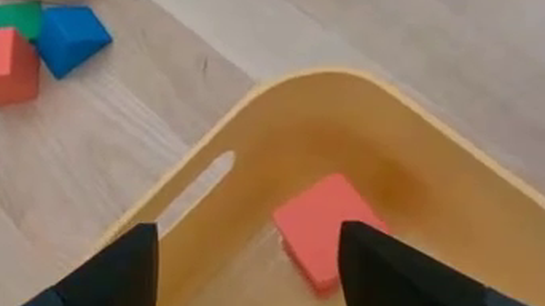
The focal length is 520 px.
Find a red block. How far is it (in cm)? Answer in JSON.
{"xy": [325, 231], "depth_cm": 18.2}
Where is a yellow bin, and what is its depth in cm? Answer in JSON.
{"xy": [450, 184], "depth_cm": 16.9}
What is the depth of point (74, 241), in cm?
25.9
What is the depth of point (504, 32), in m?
0.244
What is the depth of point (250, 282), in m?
0.231
